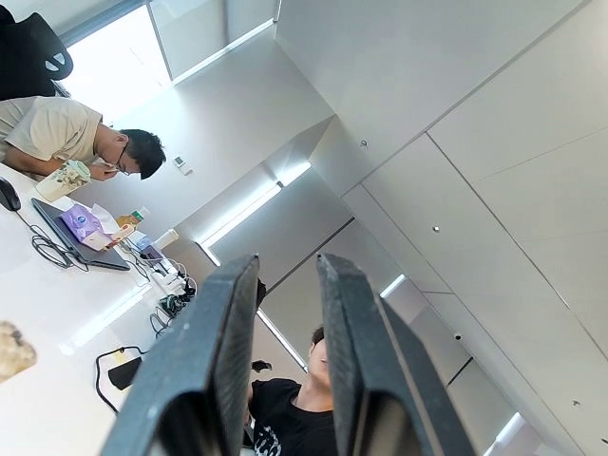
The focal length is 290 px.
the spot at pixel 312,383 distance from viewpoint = 90 cm
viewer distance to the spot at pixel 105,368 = 56 cm
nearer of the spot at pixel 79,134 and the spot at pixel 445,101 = the spot at pixel 79,134
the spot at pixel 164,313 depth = 110 cm
